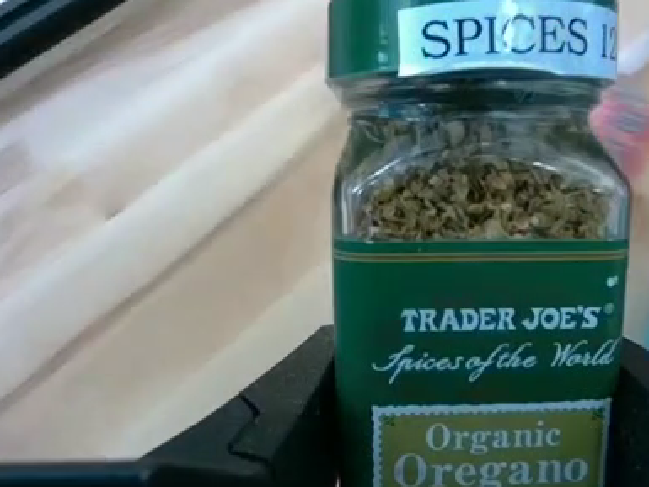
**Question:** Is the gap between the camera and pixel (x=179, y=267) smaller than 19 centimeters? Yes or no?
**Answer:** no

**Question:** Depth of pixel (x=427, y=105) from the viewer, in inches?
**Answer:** 2.9 inches

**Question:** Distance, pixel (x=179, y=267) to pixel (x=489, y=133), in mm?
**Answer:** 239 millimeters

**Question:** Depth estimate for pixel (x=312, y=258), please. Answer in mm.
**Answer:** 290 millimeters

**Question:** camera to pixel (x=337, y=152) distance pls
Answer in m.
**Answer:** 0.303 meters

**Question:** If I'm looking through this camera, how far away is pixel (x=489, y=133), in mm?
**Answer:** 71 millimeters

